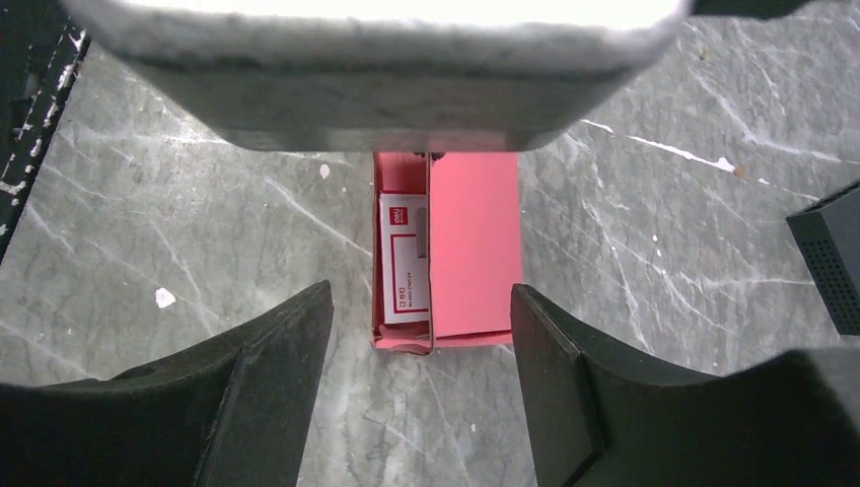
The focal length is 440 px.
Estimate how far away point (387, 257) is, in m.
0.243
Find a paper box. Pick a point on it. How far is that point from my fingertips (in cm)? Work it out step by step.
Where the fingertips would meet: at (420, 296), depth ~ 14.9 cm
Paper box: at (473, 259), depth ~ 21.0 cm
Forward = object depth - fingertip depth = 21.0 - 14.9 = 6.1 cm
Right of the fingertips ~ 2.2 cm
Down from the fingertips ~ -1.0 cm
Total distance = sqrt(forward**2 + right**2 + down**2) = sqrt(6.1**2 + 2.2**2 + (-1.0)**2) = 6.6 cm
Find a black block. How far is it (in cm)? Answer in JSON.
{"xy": [826, 225], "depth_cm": 31.9}
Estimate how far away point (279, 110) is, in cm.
3.9
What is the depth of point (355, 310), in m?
0.248
